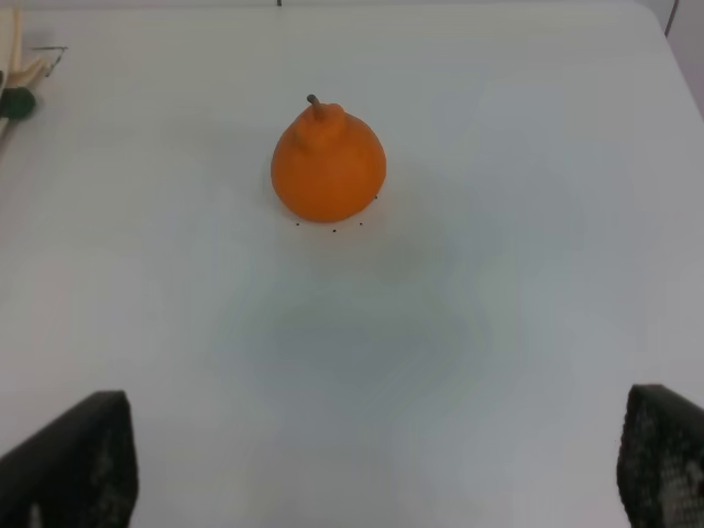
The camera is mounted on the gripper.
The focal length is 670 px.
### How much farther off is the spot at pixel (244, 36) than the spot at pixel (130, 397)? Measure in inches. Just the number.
10

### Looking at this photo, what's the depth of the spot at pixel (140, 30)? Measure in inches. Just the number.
26

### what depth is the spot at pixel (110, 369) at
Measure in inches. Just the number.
17

